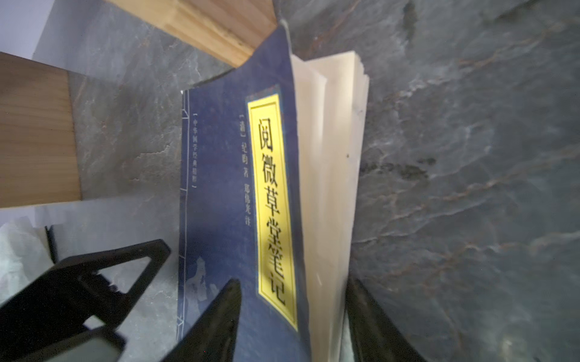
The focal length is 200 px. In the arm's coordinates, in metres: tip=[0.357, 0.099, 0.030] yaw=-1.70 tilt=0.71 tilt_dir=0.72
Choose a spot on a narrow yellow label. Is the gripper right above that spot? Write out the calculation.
Narrow yellow label: at (276, 282)
Going straight down, the gripper lands at: (290, 290)
Error right in the image ≈ -0.005 m
Error up in the image ≈ 0.003 m
Image right, in the arm's axes = (cos(yaw), sin(yaw)) = (cos(-1.70), sin(-1.70)) = (-0.129, -0.992)
Image up, in the arm's axes = (-sin(yaw), cos(yaw)) = (0.992, -0.129)
Move = error right × image right + error up × image up = -0.005 × (-0.129, -0.992) + 0.003 × (0.992, -0.129) = (0.004, 0.005) m
New position = tip + move = (0.357, 0.099) + (0.004, 0.005) = (0.361, 0.104) m
Length of the move = √(0.004² + 0.005²) = 0.006 m
Lined up (within 0.02 m)? 0.006 < 0.02, so yes
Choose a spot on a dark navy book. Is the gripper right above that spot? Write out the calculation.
Dark navy book: at (240, 228)
Going straight down, the gripper lands at: (290, 290)
Error right in the image ≈ -0.034 m
Error up in the image ≈ 0.022 m
Image right, in the arm's axes = (cos(yaw), sin(yaw)) = (cos(-1.70), sin(-1.70)) = (-0.129, -0.992)
Image up, in the arm's axes = (-sin(yaw), cos(yaw)) = (0.992, -0.129)
Move = error right × image right + error up × image up = -0.034 × (-0.129, -0.992) + 0.022 × (0.992, -0.129) = (0.026, 0.031) m
New position = tip + move = (0.357, 0.099) + (0.026, 0.031) = (0.383, 0.130) m
Length of the move = √(0.026² + 0.031²) = 0.040 m
Lined up (within 0.02 m)? 0.040 ≥ 0.02, so no
